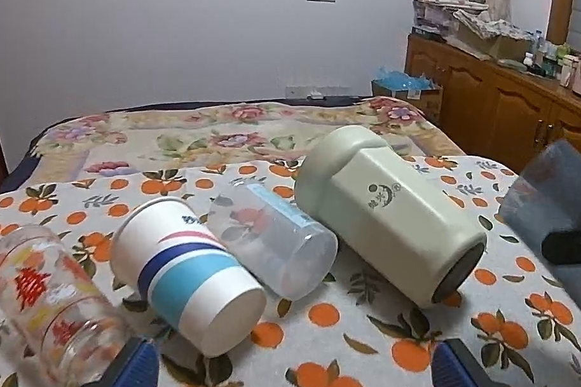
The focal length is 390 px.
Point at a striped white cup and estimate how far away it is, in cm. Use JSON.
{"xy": [164, 252], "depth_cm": 21.2}
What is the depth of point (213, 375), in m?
0.215
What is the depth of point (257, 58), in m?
2.025
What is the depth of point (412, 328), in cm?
25.6
